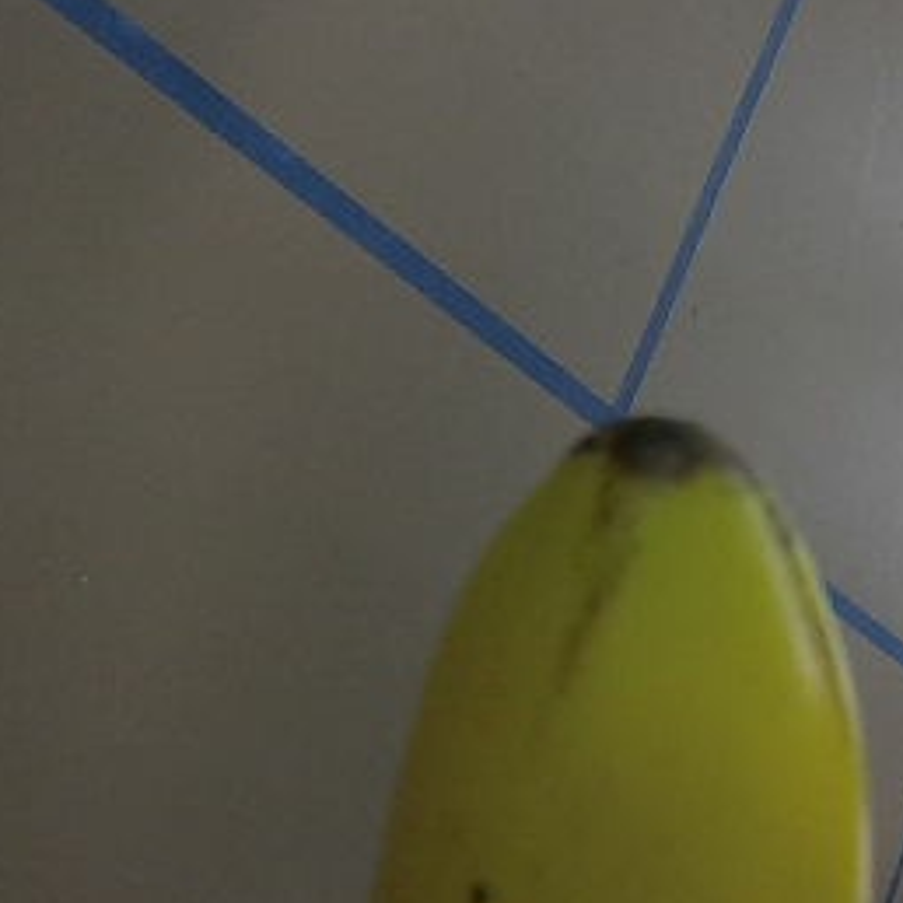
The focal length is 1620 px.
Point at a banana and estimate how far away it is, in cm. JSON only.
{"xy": [621, 866], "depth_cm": 11.7}
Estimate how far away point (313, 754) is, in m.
0.50
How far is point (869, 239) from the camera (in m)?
0.73
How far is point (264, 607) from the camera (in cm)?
47.9
